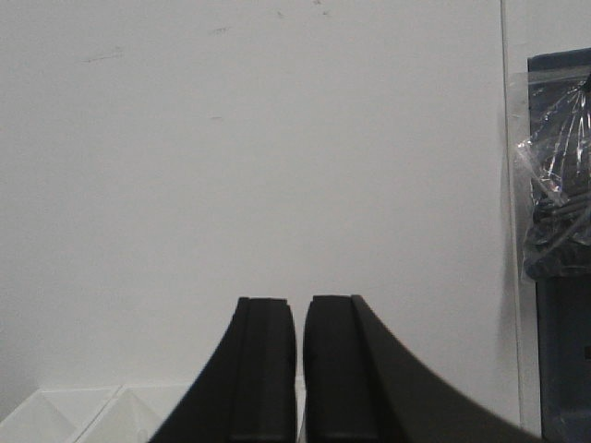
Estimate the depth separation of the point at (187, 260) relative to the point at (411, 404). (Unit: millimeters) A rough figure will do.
654

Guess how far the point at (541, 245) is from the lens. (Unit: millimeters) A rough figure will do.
574

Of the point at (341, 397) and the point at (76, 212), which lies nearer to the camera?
point at (341, 397)

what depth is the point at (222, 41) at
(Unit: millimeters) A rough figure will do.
658

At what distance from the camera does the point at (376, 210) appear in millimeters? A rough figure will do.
676

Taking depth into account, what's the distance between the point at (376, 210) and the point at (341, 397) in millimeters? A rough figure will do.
608

